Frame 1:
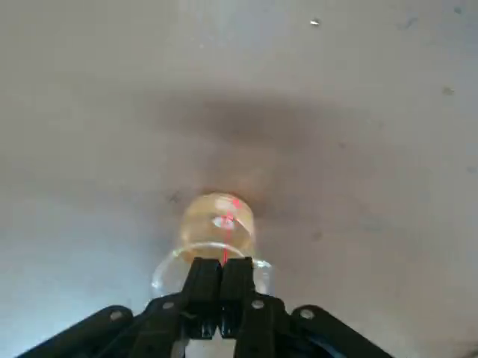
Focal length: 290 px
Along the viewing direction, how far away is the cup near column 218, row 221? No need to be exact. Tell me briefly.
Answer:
Its depth is about 23 centimetres.
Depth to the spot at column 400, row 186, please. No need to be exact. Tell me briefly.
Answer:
I'd estimate 27 centimetres.
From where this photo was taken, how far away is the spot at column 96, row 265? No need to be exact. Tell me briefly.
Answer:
Roughly 31 centimetres.
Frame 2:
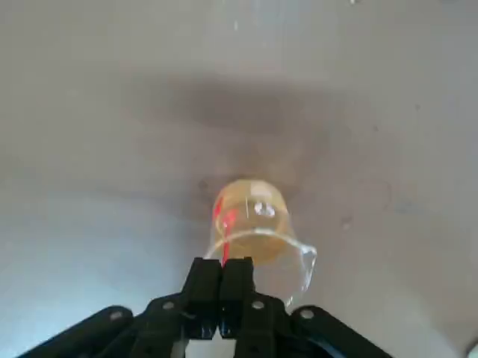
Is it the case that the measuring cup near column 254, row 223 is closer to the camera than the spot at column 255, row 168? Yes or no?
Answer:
yes
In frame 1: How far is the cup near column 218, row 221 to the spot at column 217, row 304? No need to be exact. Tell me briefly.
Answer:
My estimate is 12 centimetres.
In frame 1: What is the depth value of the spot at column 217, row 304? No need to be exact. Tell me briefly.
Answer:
I'd estimate 11 centimetres.
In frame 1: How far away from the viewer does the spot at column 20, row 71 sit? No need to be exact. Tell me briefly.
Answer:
Around 24 centimetres.
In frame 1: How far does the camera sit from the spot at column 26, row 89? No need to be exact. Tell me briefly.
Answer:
Estimated at 24 centimetres.
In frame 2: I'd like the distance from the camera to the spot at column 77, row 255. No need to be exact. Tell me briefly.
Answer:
Maybe 31 centimetres.
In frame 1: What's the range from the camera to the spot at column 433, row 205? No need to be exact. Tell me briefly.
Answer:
Around 28 centimetres.
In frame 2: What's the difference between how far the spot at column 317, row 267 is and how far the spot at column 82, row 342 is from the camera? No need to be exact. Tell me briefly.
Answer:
Around 23 centimetres, I think.
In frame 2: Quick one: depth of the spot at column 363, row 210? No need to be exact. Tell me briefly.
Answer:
About 29 centimetres.
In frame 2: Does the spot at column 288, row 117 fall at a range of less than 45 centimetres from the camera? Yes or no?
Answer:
yes
